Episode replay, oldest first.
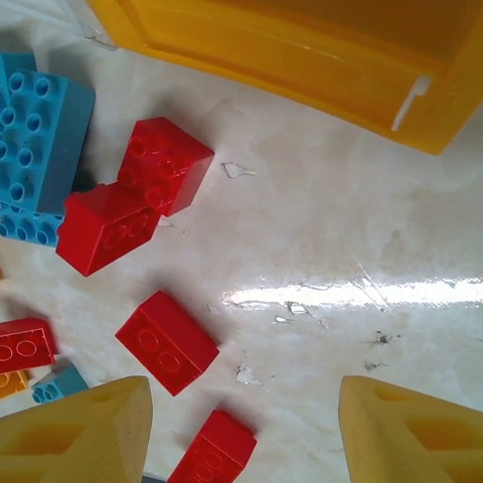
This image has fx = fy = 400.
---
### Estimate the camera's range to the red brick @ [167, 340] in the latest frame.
206 millimeters.

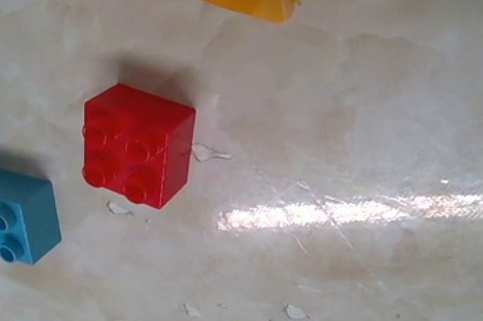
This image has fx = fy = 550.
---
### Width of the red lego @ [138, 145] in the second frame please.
36 millimeters.

